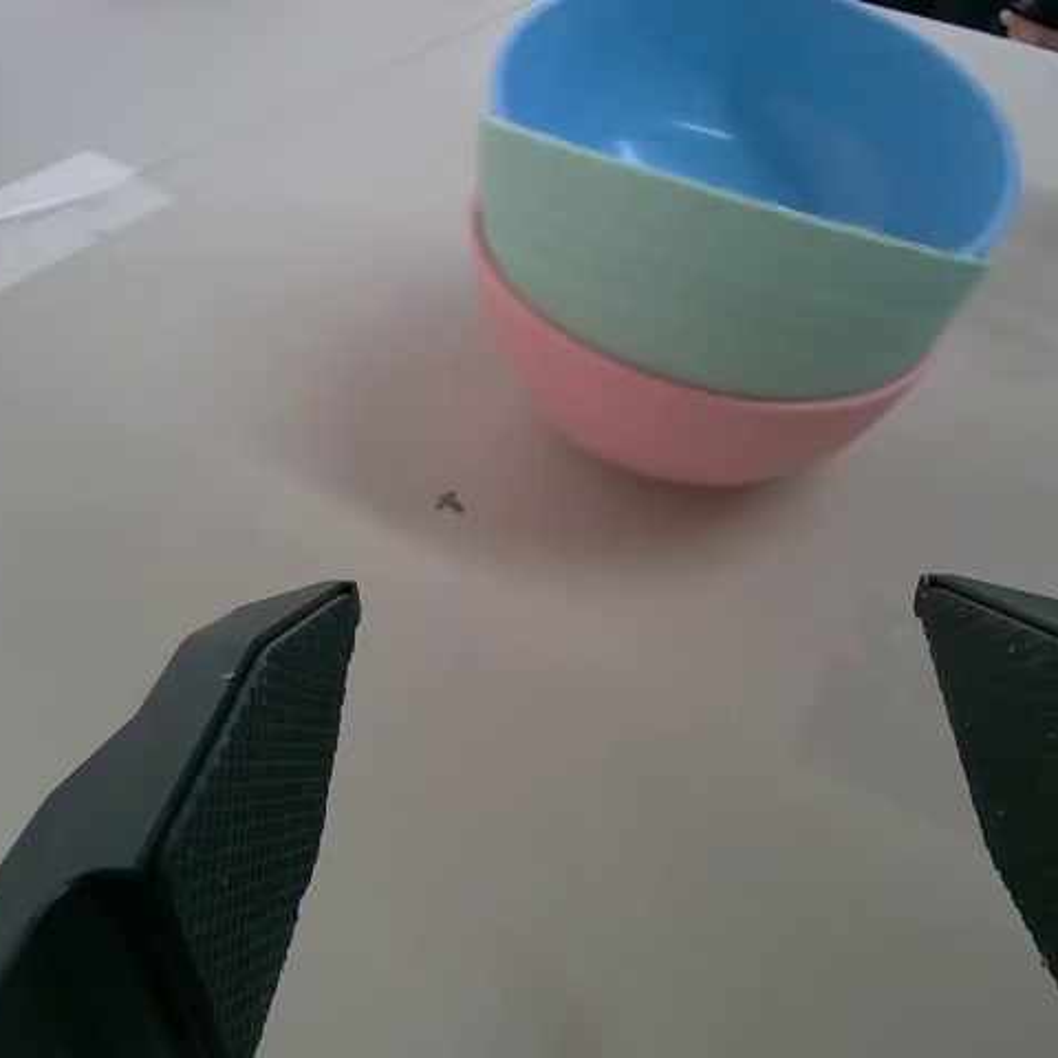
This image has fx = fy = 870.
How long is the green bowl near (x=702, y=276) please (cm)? Around 11.0 cm
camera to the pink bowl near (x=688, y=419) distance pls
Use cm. Around 21.1 cm
